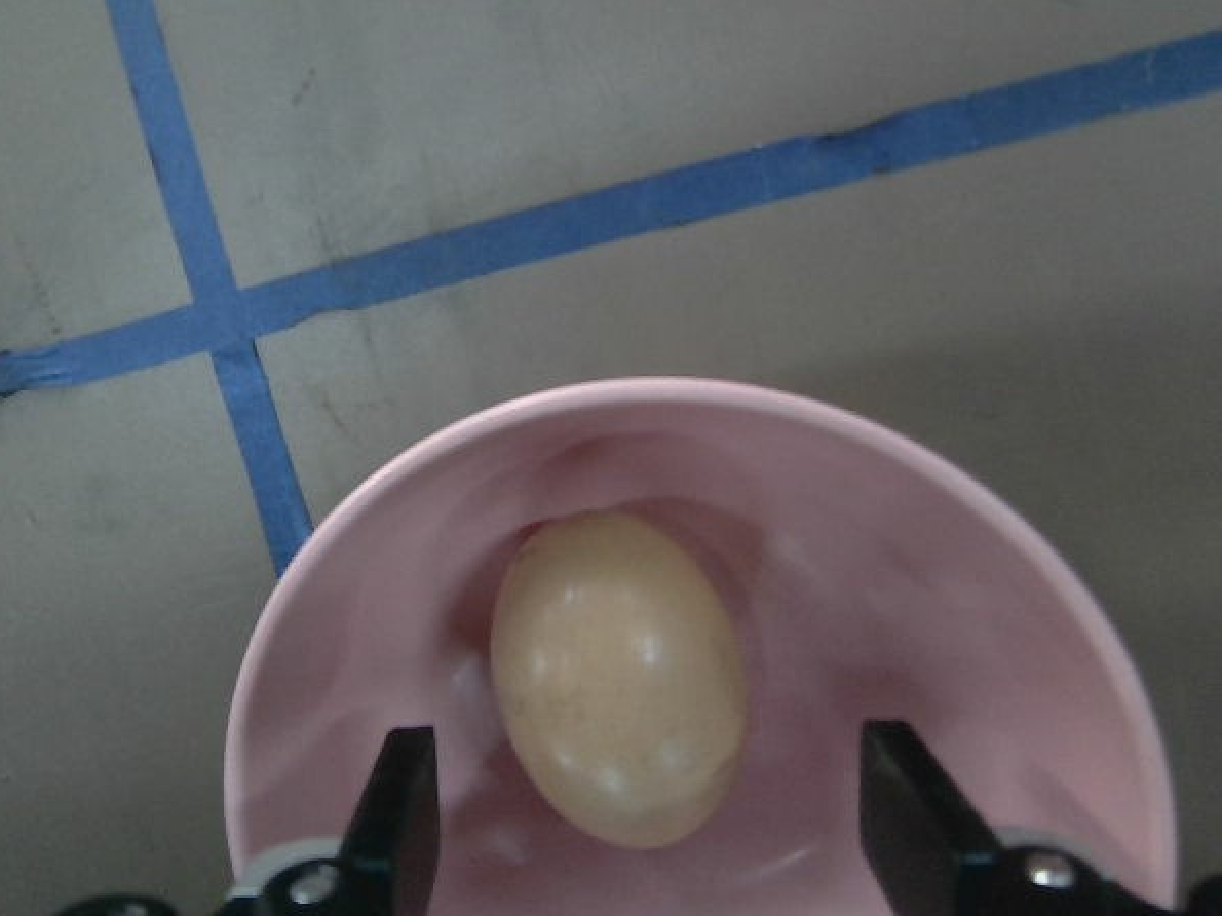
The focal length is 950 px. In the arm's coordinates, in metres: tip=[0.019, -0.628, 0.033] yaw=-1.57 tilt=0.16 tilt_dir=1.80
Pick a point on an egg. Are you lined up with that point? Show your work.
Egg: at (617, 660)
Where the gripper would land: (643, 767)
Offset right in the picture ≈ -0.004 m
Offset up in the picture ≈ 0.020 m
Picture right, in the arm's axes = (cos(yaw), sin(yaw)) = (cos(-1.57), sin(-1.57)) = (0.001, -1.000)
Picture up, in the arm's axes = (-sin(yaw), cos(yaw)) = (1.000, 0.001)
Move = offset right · picture right + offset up · picture up = -0.004 · (0.001, -1.000) + 0.020 · (1.000, 0.001) = (0.020, 0.004) m
New position = tip + move = (0.019, -0.628) + (0.020, 0.004) = (0.039, -0.624) m
Length of the move = √(0.020² + 0.004²) = 0.02040 m
Lined up (within 0.02 m)? 0.02040 ≥ 0.02, so no
